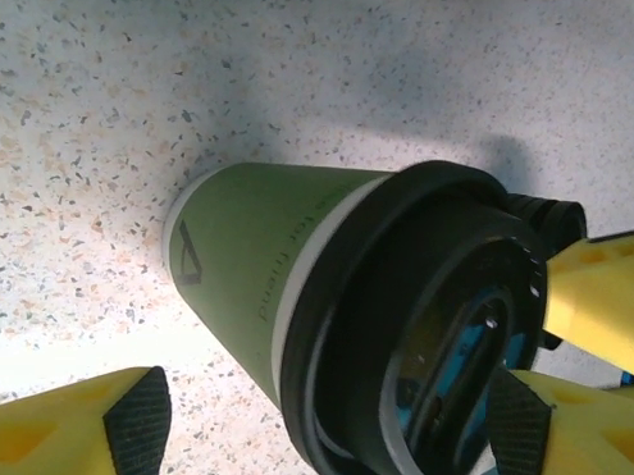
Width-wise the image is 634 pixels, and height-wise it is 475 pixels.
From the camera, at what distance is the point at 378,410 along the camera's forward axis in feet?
0.332

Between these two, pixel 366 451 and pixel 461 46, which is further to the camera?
pixel 461 46

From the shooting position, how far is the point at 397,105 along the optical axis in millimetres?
257

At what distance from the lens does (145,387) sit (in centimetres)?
8.4

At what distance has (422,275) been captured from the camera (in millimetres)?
104

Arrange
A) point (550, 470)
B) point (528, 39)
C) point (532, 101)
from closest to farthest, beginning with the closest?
point (550, 470) → point (528, 39) → point (532, 101)

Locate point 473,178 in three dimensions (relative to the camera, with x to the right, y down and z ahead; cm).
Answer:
(3.9, -1.5, 12.3)

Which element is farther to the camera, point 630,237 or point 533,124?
point 533,124

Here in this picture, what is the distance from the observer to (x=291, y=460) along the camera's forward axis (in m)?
0.271

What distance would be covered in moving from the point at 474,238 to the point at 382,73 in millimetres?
159

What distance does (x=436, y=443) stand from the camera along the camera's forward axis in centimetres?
12.6

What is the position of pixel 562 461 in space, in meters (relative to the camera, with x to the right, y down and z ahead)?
(0.033, 0.030, 0.067)

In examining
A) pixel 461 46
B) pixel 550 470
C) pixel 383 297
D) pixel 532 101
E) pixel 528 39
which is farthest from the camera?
pixel 532 101

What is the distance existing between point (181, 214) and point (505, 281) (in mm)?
114

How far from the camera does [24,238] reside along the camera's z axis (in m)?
0.165

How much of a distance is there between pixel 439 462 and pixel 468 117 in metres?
0.222

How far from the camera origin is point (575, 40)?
1.165 feet

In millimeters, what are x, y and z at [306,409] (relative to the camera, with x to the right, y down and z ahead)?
(-2, 36, 108)

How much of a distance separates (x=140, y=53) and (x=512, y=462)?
0.542 ft

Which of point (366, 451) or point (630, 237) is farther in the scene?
point (630, 237)

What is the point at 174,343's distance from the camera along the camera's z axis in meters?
0.210

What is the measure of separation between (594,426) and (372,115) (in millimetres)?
200

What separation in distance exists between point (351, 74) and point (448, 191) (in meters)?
0.128
